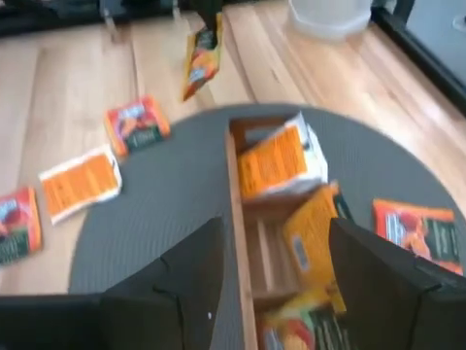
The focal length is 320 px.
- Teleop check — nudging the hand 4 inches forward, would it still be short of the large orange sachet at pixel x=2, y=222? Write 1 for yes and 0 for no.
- 1
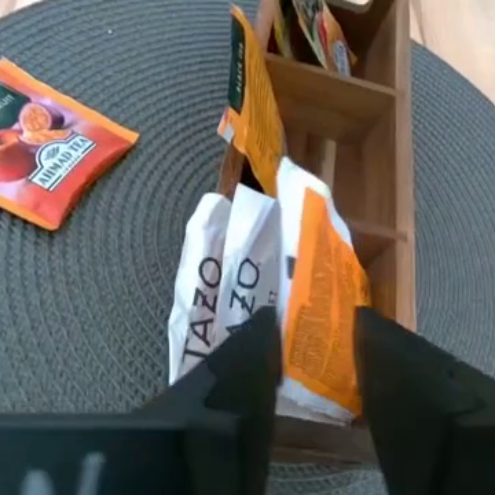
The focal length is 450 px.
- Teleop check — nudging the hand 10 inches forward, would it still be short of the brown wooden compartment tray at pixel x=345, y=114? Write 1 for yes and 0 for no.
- 0
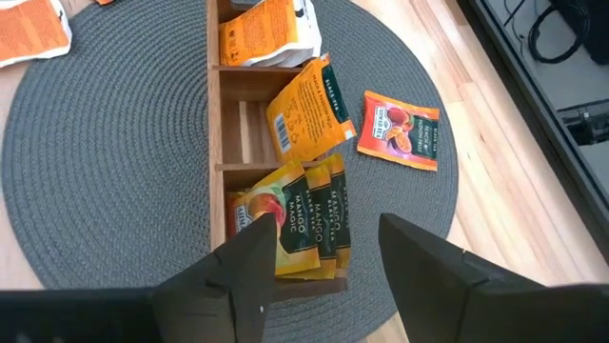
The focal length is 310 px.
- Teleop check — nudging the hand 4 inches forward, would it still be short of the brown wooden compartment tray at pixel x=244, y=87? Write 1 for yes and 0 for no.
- 1
